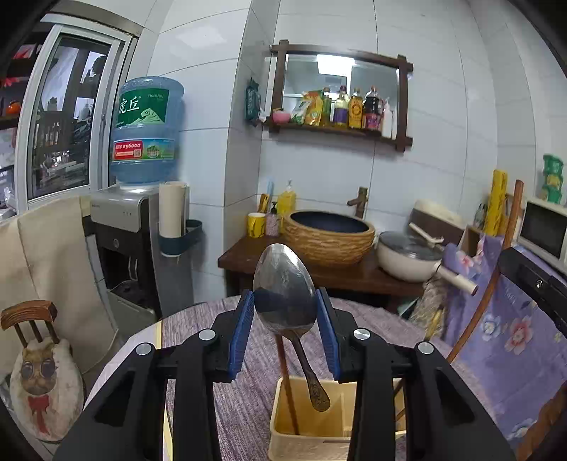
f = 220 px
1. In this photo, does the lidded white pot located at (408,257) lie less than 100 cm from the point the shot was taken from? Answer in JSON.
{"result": true}
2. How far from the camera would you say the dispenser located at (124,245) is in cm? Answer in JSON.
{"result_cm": 58}
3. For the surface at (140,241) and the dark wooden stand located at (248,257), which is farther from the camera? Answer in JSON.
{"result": "dark wooden stand located at (248,257)"}
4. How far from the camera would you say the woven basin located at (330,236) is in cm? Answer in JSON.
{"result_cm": 71}
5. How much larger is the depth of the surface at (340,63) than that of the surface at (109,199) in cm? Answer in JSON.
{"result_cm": 31}
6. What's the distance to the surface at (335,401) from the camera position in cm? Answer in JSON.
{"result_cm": 19}
